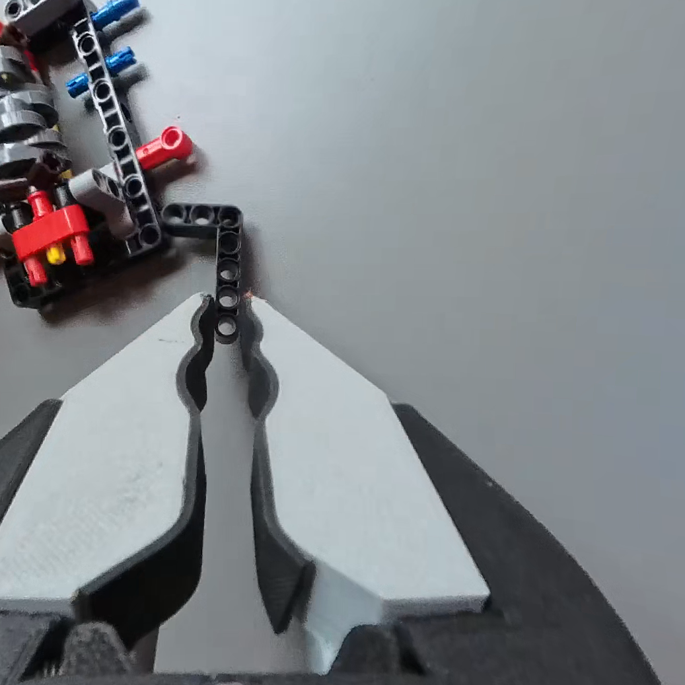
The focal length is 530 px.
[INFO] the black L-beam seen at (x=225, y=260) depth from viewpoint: 14.6 cm
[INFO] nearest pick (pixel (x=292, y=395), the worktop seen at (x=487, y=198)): pixel (x=292, y=395)
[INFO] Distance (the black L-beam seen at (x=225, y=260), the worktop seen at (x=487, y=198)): 7.2 cm
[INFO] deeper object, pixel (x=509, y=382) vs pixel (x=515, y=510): pixel (x=509, y=382)
